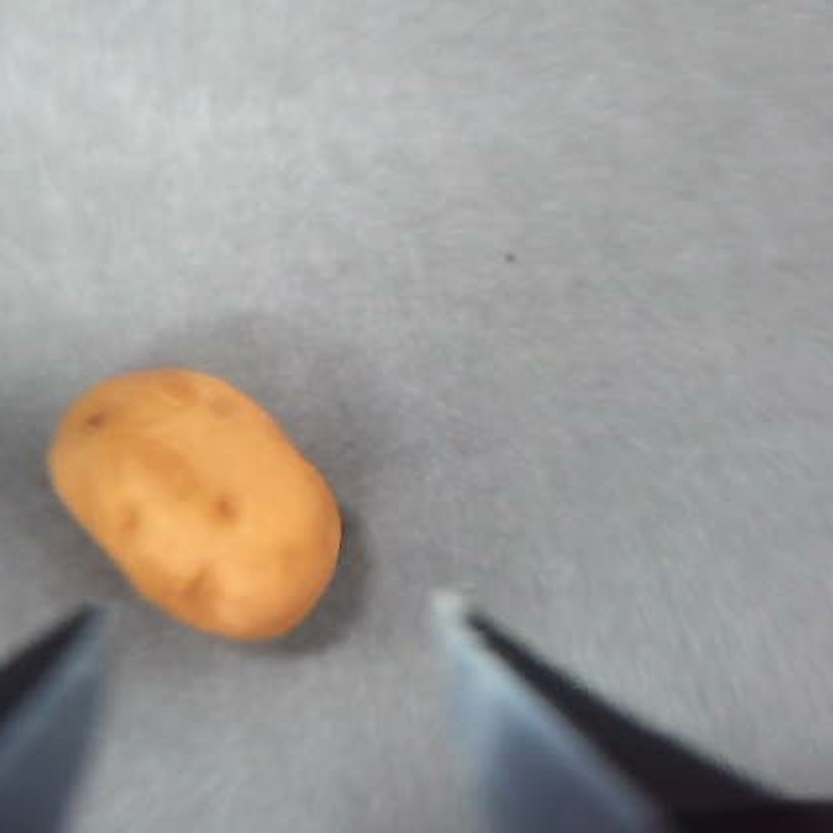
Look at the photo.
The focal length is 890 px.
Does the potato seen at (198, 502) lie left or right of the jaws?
left
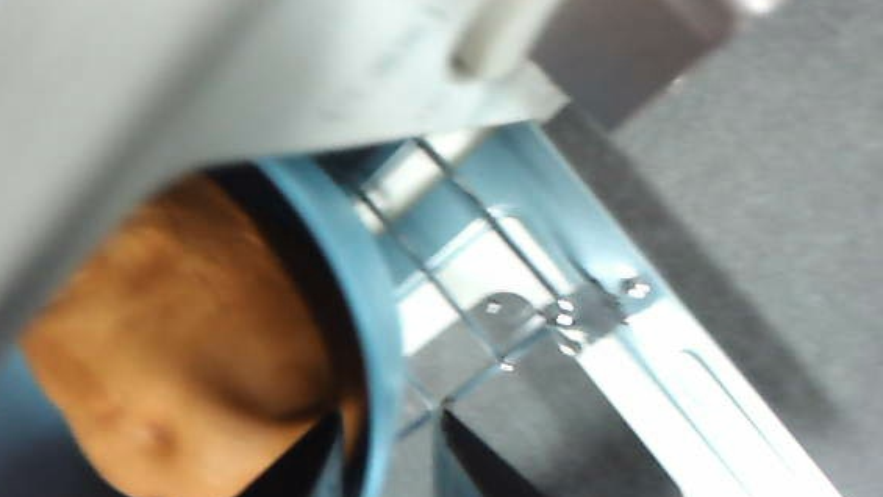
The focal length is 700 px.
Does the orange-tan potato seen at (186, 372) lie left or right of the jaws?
left
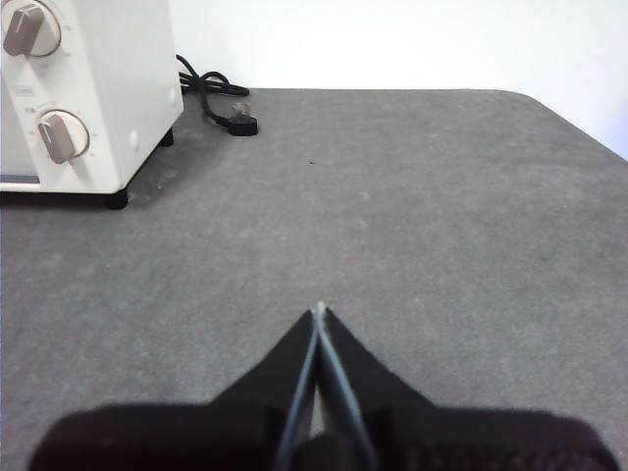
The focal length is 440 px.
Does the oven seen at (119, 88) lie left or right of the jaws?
left
